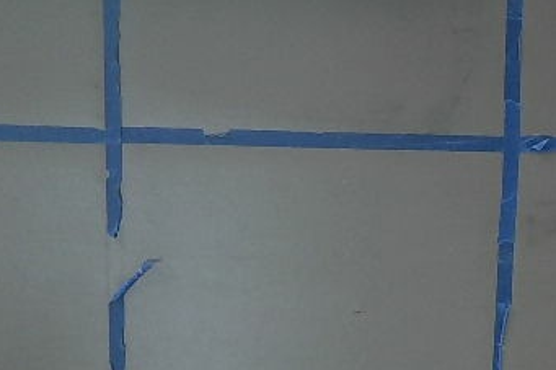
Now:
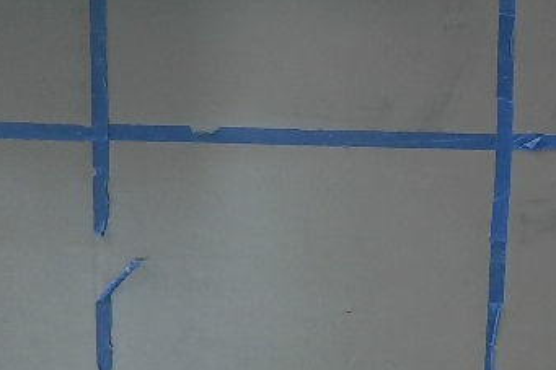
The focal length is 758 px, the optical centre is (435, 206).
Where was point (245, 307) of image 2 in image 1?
[255, 307]
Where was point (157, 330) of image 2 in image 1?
[169, 330]
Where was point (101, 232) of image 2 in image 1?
[114, 233]
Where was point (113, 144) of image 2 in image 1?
[126, 146]
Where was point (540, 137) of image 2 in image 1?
[547, 139]
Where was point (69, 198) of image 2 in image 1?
[82, 200]
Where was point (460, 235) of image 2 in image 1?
[468, 236]
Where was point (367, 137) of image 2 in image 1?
[376, 140]
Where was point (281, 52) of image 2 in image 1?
[291, 56]
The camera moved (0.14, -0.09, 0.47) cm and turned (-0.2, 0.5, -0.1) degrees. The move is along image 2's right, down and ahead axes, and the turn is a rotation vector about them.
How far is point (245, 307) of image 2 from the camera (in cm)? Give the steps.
In image 1: (255, 307)
Lens distortion: small
Without the rotation = (255, 307) rotated by (0.2, -0.5, 0.1) degrees = (248, 304)
Disparity in x = 248 - 245 = 3 px, too small to triangulate
Estimated depth ≈ 47.9 cm
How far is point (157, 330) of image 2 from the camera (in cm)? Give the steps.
In image 1: (169, 330)
Lens distortion: small
Without the rotation = (169, 330) rotated by (0.2, -0.5, 0.1) degrees = (161, 327)
Disparity in x = 161 - 157 = 4 px, too small to triangulate
Estimated depth ≈ 47.9 cm
